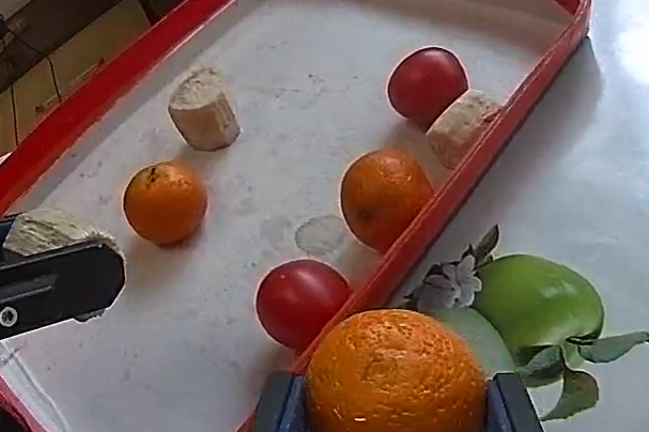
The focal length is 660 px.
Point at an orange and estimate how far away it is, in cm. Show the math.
Pixel: (393, 384)
Endpoints: (307, 399), (484, 399)
Size in the image = 484 − 307 = 177 px
Real size ≈ 3.3 cm
Depth = focal length × real size ÷ size in the image = 660 × 3.3 ÷ 177 = 12.3 cm
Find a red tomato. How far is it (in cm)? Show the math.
Pixel: (305, 293)
Endpoints: (267, 333), (325, 264)
Size in the image = √((325 − 267)² + (333 − 264)²) = 90 px
Real size ≈ 3.0 cm
Depth = focal length × real size ÷ size in the image = 660 × 3.0 ÷ 90 = 22.0 cm
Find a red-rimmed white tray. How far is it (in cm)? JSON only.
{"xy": [310, 22], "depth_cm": 36.3}
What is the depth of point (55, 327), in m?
0.257
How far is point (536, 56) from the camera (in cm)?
30.6
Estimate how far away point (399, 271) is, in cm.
22.4
